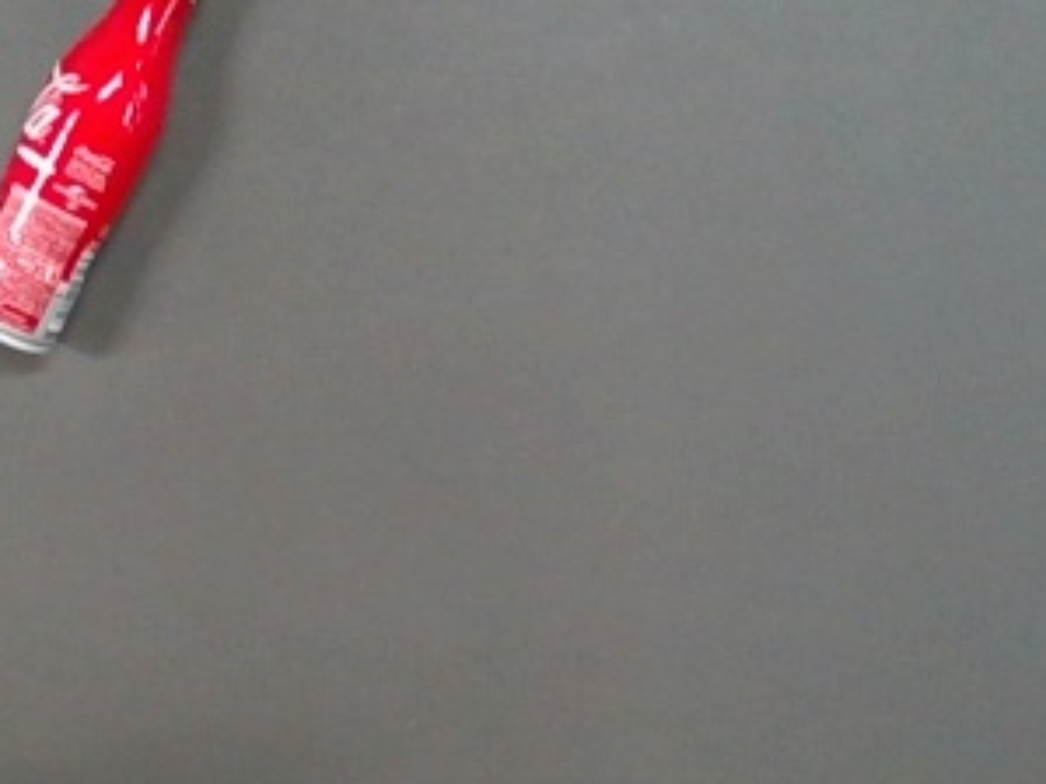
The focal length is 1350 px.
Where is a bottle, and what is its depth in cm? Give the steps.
Pixel: (103, 106)
Edge pixels: (31, 106), (144, 162)
Apparent span = √((144 - 31)² + (162 - 106)²) = 126 px
Actual span ≈ 5.1 cm
Depth = focal length × actual span / apparent span = 1350 × 5.1 / 126 = 54.6 cm
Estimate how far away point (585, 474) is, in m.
0.643
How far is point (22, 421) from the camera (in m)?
0.644
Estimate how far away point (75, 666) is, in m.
0.674
